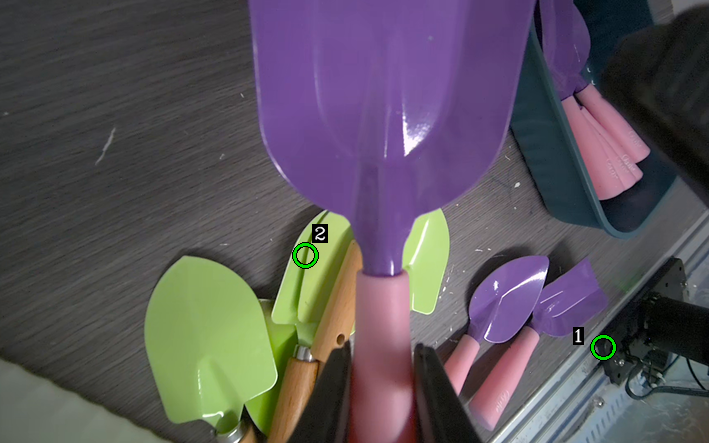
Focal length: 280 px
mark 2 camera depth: 7.9 inches
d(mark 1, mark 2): 15.2 inches
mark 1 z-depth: 12.8 inches
